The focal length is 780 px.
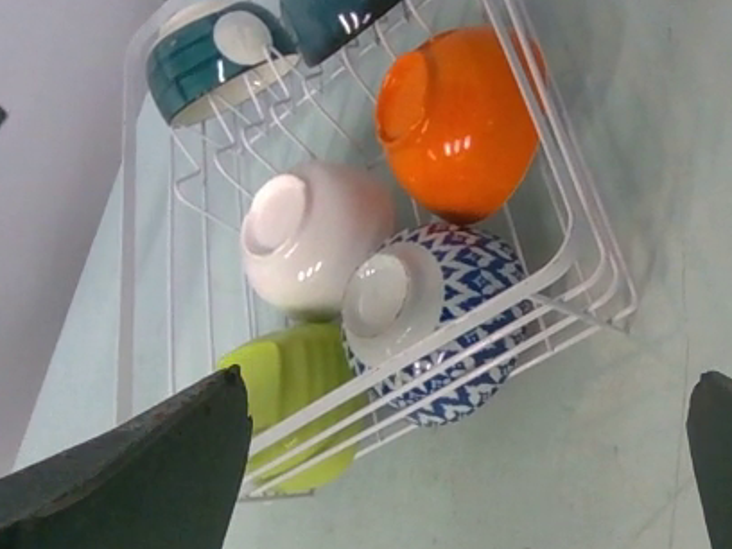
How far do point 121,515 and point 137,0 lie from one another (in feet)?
3.214

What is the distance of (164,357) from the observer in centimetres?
68.1

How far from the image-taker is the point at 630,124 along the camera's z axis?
0.427m

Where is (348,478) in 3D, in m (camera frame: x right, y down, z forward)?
(-0.009, 0.127, 0.485)

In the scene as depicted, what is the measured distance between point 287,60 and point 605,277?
0.301 meters

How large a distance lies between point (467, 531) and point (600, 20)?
31.7 cm

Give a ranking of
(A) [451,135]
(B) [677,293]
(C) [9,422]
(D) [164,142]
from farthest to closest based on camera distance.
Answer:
(C) [9,422] → (D) [164,142] → (A) [451,135] → (B) [677,293]

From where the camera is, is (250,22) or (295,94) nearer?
(250,22)

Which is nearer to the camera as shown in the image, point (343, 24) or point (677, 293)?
point (677, 293)

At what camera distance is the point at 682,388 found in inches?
13.84

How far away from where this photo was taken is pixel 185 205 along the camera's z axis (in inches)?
29.41

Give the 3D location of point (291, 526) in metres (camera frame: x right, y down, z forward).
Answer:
(-0.046, 0.163, 0.506)

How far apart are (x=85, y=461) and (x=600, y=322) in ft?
0.974

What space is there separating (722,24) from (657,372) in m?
0.199

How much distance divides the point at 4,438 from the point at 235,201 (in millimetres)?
407

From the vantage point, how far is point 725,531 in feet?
0.387

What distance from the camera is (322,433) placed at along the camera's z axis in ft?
1.367

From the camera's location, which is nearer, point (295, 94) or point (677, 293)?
point (677, 293)

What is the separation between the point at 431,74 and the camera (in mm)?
410

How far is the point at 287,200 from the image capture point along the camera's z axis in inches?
19.46

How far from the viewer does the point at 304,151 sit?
0.645 meters

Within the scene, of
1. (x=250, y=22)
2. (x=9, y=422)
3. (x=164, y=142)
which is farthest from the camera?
(x=9, y=422)

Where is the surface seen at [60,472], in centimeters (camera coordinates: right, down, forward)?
(-3.6, 2.4, 9.8)
